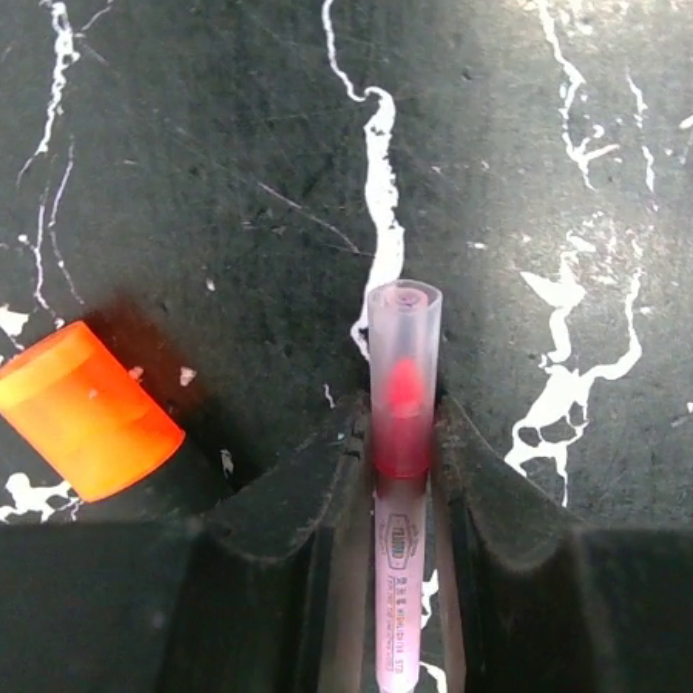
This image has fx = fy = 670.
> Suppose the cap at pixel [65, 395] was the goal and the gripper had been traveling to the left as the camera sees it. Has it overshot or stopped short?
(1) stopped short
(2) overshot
1
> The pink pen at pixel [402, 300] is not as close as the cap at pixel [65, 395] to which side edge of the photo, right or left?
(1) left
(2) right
1
